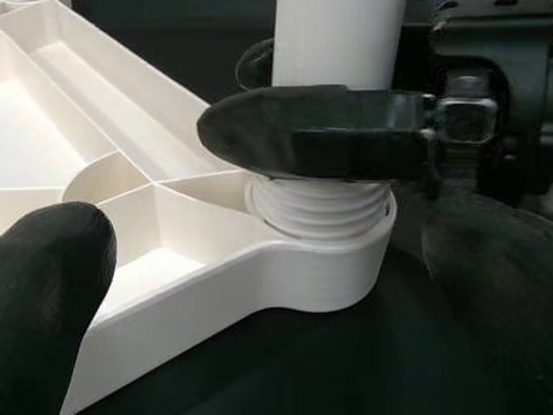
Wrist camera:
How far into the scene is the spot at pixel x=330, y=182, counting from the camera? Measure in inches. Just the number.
5.5
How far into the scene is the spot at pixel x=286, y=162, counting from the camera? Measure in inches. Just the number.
5.3
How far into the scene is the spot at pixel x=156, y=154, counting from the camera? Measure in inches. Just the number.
9.7
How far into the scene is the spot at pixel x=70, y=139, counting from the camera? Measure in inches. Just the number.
9.8
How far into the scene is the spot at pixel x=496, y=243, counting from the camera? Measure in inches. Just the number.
3.2
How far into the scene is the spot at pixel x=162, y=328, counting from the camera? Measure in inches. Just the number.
6.0
